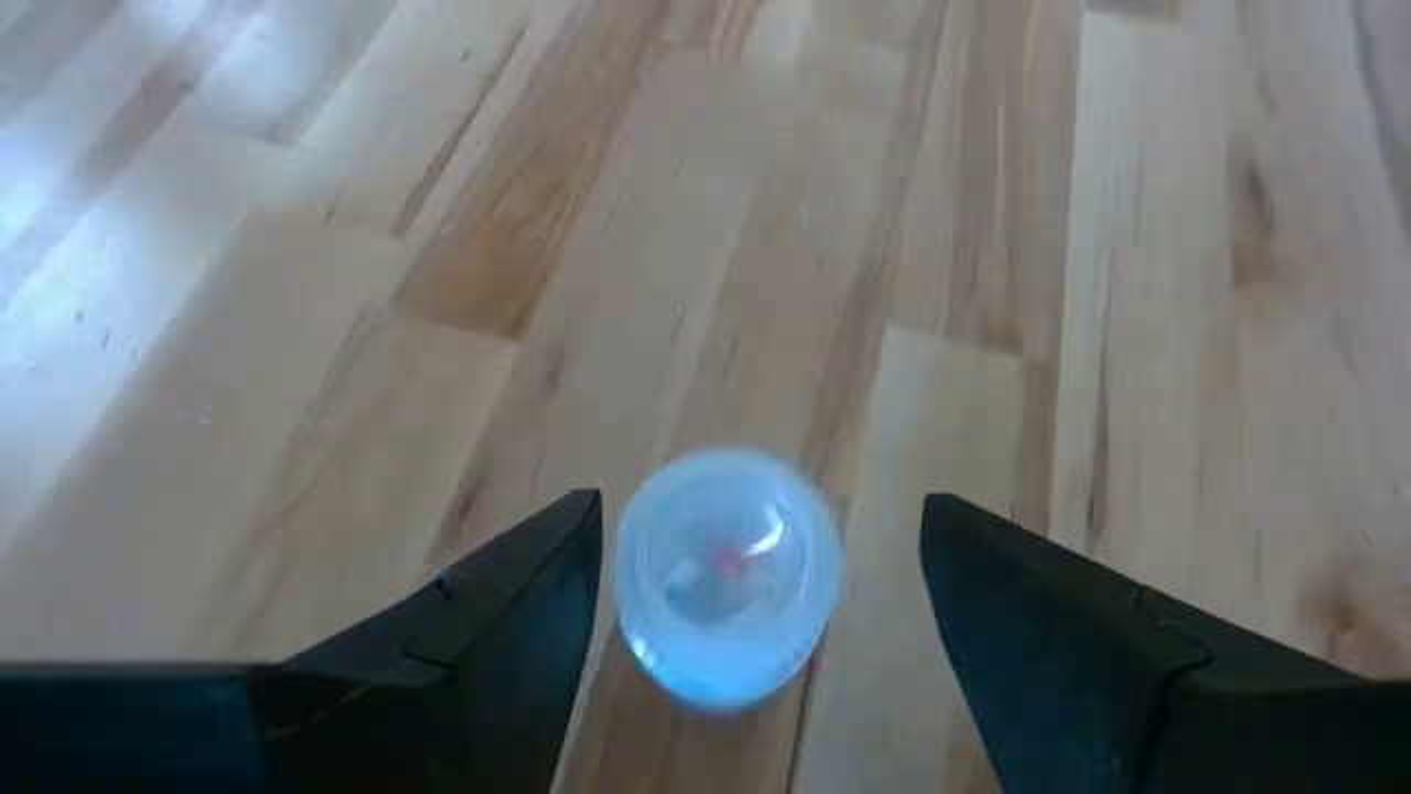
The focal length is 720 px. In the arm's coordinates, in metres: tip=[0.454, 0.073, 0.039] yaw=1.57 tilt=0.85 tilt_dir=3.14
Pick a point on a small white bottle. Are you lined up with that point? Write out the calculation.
Small white bottle: at (728, 532)
Going straight down, the gripper lands at: (776, 527)
Gap right in the picture: about -0.008 m
Gap up in the picture: about -0.005 m
Picture right, in the arm's axes = (cos(yaw), sin(yaw)) = (cos(1.57), sin(1.57)) = (0.001, 1.000)
Picture up, in the arm's axes = (-sin(yaw), cos(yaw)) = (-1.000, 0.001)
Move = gap right * picture right + gap up * picture up = -0.008 * (0.001, 1.000) + (-0.005) * (-1.000, 0.001) = (0.005, -0.008) m
Target = tip + move = (0.454, 0.073) + (0.005, -0.008) = (0.459, 0.065) m
Distance to move = sqrt(0.005^2 + (-0.008)^2) = 0.009 m
Lined up (within 0.02 m)? 0.009 < 0.02, so yes
